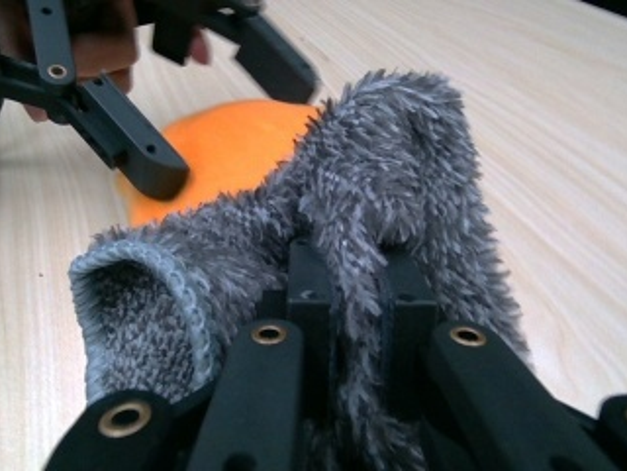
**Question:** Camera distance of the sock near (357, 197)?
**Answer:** 0.089 metres

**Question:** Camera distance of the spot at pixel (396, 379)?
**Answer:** 0.076 metres

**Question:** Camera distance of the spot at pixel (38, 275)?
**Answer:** 0.222 metres

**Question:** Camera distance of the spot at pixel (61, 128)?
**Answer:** 0.316 metres

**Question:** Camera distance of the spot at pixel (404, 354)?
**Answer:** 0.075 metres

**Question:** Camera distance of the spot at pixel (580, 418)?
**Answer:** 0.061 metres

